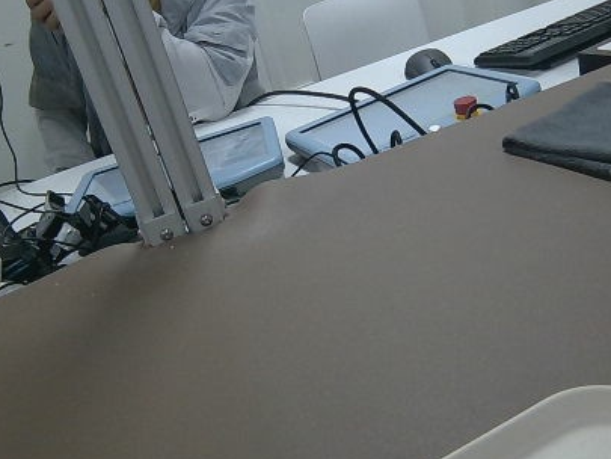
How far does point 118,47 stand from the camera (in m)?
0.509

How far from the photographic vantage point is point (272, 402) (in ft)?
1.200

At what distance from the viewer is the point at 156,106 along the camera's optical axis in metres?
0.530

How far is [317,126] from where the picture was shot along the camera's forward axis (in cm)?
99.0

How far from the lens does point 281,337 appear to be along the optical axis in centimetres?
41.5

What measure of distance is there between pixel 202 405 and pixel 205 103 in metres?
0.938

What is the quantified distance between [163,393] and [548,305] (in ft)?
0.712

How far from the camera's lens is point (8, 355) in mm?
483

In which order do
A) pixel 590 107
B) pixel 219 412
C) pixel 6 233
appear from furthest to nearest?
pixel 6 233, pixel 590 107, pixel 219 412

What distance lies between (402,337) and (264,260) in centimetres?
15.2

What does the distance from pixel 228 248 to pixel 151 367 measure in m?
0.136

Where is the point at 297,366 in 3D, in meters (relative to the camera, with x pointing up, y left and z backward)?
(-0.075, 0.004, -0.386)

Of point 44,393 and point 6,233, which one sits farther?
point 6,233

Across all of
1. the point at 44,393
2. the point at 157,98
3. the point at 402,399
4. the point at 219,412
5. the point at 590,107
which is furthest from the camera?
the point at 590,107

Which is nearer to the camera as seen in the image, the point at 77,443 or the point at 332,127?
the point at 77,443

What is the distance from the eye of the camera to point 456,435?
0.310 meters

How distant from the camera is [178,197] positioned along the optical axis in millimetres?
561

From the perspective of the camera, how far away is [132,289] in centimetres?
52.2

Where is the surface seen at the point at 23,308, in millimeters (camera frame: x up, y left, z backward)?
(-59, 211, -542)

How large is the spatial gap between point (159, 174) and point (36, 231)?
35.5cm

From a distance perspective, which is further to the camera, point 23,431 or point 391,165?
point 391,165

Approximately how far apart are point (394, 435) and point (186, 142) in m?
0.308

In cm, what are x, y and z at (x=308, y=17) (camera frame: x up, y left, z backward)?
(59.1, -0.9, -194.8)
